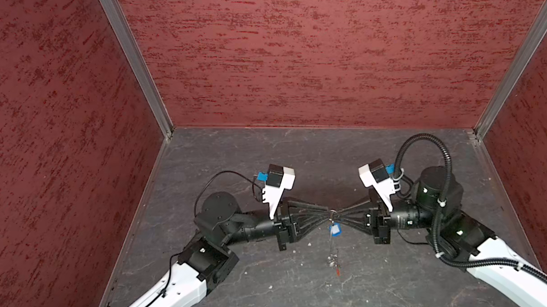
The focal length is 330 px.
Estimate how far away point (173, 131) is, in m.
1.248
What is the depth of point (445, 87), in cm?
112.7
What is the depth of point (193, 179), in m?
1.086
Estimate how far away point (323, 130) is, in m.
1.241
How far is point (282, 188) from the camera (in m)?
0.573
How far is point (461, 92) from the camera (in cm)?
114.7
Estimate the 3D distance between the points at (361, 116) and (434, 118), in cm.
27.5
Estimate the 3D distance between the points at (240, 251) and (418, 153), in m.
0.704
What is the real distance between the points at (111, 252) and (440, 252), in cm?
88.7
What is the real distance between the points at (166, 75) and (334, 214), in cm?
80.1
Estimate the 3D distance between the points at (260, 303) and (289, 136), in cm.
59.4
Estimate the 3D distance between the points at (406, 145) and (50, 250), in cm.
77.0
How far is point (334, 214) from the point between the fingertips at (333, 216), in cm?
0.8
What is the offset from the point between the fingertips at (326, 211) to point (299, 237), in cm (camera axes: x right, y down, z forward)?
-5.2, 4.5, -1.8
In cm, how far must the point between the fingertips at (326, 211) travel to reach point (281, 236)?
10.2
